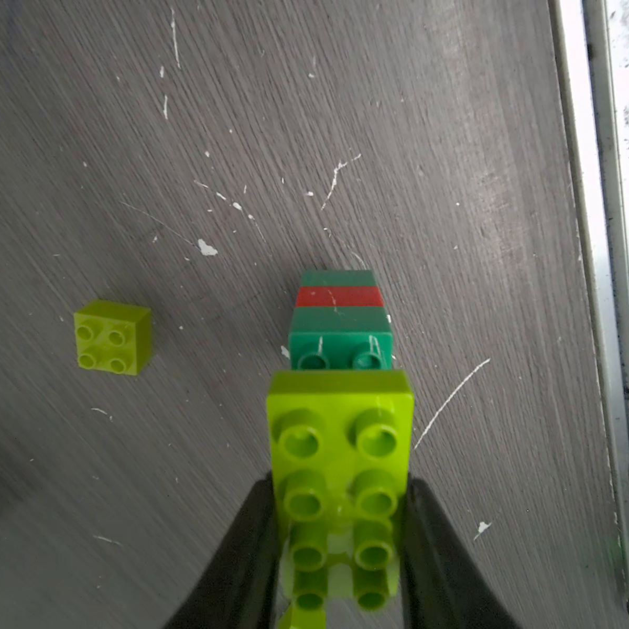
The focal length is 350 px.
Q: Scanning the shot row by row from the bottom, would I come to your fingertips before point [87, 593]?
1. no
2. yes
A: 1.
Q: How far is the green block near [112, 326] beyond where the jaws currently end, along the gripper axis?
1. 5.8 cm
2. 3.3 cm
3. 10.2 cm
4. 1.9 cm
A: 3.
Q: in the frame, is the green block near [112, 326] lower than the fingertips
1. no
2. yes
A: 1.
